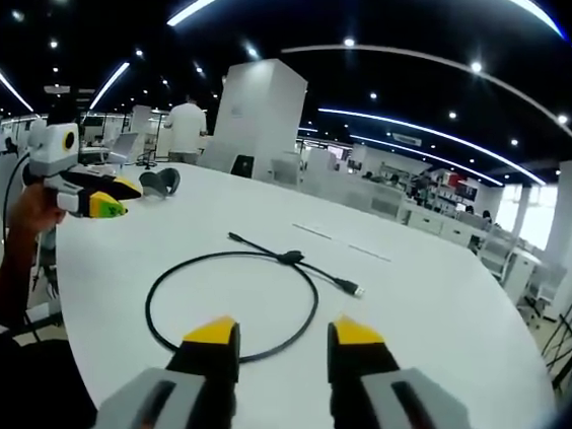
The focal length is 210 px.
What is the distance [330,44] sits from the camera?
2.39 metres

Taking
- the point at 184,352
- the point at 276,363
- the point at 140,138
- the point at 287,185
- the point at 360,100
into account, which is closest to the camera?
the point at 184,352

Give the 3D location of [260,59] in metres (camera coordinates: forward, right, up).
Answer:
(2.891, -0.415, 2.622)

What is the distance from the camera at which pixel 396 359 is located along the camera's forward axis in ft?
0.63

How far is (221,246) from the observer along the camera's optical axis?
417 mm

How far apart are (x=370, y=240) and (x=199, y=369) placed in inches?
26.47

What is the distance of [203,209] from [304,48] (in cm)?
328.0

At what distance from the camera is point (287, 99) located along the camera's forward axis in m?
3.36

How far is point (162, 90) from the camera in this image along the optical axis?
4670mm

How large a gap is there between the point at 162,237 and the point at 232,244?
0.15 metres

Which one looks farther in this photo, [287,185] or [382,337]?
[287,185]

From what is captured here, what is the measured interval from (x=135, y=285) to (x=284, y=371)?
0.22 meters

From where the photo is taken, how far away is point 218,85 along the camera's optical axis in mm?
4517

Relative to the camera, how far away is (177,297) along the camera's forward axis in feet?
0.78

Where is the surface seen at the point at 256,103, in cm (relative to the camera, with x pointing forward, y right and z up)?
(308.4, -47.0, 177.9)

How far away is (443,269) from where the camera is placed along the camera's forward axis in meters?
0.51

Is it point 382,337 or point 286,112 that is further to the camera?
point 286,112

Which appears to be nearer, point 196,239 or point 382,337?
point 382,337

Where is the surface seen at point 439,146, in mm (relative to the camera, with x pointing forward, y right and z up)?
(5394, 5010, 2241)

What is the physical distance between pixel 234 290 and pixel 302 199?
3.038 feet

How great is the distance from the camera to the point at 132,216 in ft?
1.48

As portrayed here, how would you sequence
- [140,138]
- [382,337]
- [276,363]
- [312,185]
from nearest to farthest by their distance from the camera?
[276,363] < [382,337] < [312,185] < [140,138]

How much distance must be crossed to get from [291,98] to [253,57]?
104.2cm
